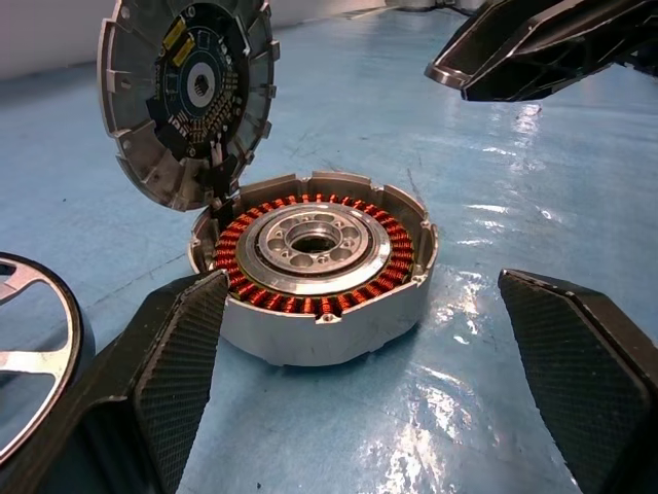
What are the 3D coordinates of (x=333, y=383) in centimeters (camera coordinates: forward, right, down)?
(13.7, 0.1, 4.5)

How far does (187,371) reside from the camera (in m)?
0.076

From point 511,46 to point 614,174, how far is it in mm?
206

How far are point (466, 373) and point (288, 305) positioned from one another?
6.6 cm

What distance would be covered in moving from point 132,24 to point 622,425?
13.9cm

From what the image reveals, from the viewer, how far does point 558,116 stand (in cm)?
35.7

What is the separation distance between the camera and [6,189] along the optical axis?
250mm

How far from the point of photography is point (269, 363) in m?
0.143

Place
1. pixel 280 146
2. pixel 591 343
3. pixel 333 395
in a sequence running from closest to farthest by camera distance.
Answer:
pixel 591 343, pixel 333 395, pixel 280 146

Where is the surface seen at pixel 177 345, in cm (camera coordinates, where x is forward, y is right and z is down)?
(7.1, -2.7, 1.6)

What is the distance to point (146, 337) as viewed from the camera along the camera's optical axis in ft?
0.218

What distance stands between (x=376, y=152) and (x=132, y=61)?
205mm

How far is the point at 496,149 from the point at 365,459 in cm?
25.4

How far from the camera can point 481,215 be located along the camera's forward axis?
0.224 meters

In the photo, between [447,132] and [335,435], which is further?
[447,132]

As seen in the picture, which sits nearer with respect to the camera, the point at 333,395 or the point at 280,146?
the point at 333,395

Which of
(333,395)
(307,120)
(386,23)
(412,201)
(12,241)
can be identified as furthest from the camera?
(386,23)

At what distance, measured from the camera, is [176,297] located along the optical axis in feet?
0.253

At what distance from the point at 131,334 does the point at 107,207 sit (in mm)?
193

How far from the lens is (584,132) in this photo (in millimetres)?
327

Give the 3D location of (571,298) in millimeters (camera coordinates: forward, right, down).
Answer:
(75, 46, 9)

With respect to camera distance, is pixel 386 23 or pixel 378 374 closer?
pixel 378 374

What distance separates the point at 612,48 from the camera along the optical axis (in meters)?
0.115
